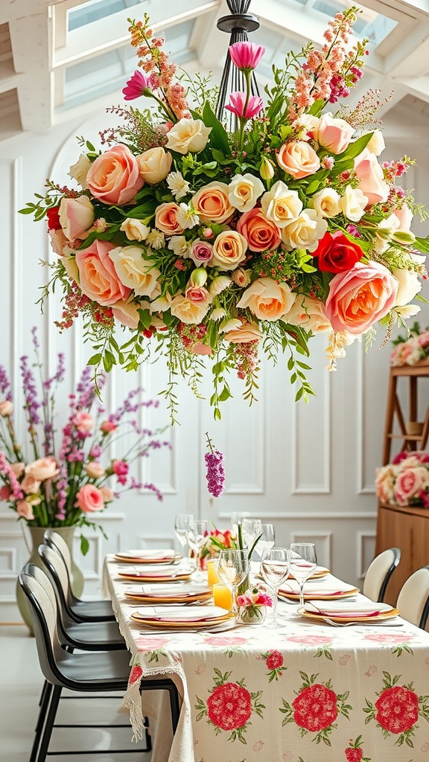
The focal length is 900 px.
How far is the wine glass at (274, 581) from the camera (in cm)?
249.8
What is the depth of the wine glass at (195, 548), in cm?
350.8
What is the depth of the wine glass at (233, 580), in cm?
265.2
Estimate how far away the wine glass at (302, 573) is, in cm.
260.0
